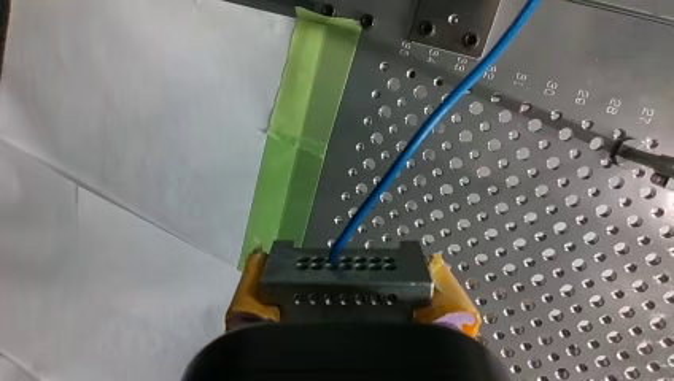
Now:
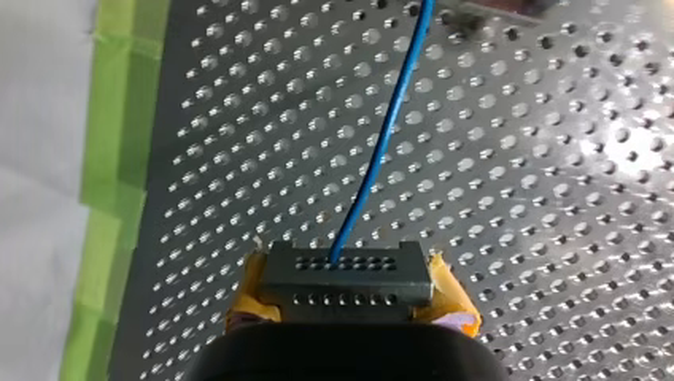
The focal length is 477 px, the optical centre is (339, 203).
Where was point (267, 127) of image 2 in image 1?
[415, 222]
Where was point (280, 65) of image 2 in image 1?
[432, 170]
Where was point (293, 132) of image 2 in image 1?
[438, 228]
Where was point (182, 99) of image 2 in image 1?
[339, 192]
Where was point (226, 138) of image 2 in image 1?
[376, 228]
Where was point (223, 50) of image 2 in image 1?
[381, 153]
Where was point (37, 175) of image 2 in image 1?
[202, 243]
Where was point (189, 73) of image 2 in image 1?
[349, 171]
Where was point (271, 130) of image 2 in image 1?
[417, 225]
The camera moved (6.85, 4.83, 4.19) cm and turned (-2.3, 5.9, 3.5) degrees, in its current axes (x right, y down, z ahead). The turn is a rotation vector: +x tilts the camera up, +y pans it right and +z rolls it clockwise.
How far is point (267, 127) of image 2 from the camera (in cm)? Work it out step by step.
Match in image 1: (415, 222)
Lens distortion: small
Corrected for the turn = (415, 222) rotated by (2.3, -5.9, -3.5) degrees = (366, 200)
Shift in x = 366 - 267 = 99 px
Pixels from centre = 366 - 339 = 27 px
Depth = (focal length * move right - pixels from centre * move ahead) / shift = (477 * 6.85 - 27 * 4.19) / 99 = (3267.45 - 113.13) / 99 = 3154.32 / 99 = 31.9 cm
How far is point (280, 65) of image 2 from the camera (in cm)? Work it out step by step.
Match in image 1: (432, 170)
Lens distortion: small
Corrected for the turn = (432, 170) rotated by (2.3, -5.9, -3.5) degrees = (379, 147)
Shift in x = 379 - 280 = 99 px
Pixels from centre = 379 - 339 = 40 px
Depth = (focal length * move right - pixels from centre * move ahead) / shift = (477 * 6.85 - 40 * 4.19) / 99 = (3267.45 - 167.6) / 99 = 3099.85 / 99 = 31.3 cm
